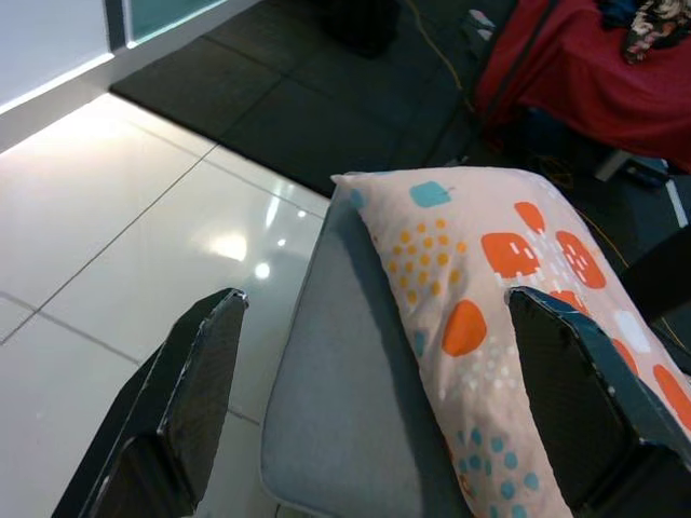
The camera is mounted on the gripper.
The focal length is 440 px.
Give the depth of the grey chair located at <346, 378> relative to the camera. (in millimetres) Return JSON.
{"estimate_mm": 568}
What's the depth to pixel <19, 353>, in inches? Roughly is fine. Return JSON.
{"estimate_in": 33}
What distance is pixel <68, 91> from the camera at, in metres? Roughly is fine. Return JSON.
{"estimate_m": 1.22}
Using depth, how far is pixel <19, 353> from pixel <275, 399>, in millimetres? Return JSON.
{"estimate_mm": 610}
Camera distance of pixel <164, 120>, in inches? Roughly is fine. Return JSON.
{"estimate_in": 54}
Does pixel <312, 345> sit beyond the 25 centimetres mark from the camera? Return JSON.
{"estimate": true}
